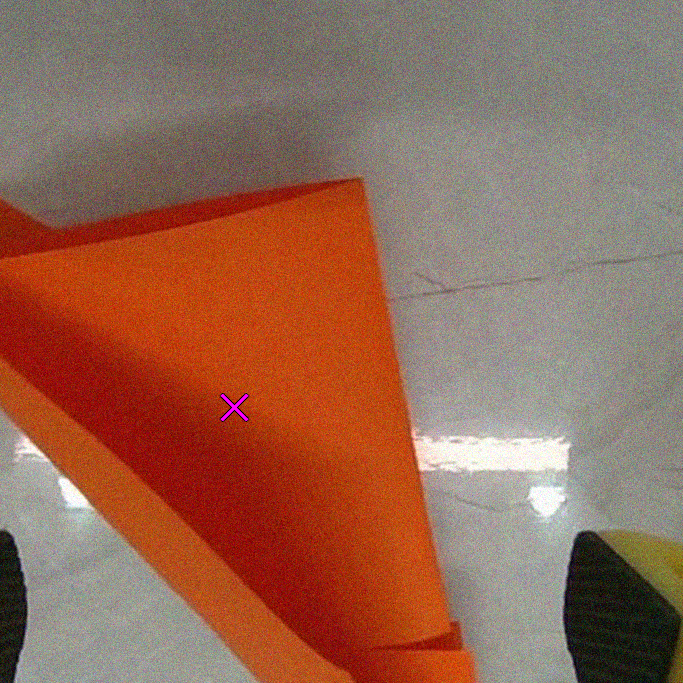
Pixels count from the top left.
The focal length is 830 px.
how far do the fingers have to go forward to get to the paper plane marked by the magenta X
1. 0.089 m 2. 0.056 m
2

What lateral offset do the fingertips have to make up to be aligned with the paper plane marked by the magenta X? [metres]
0.010 m left

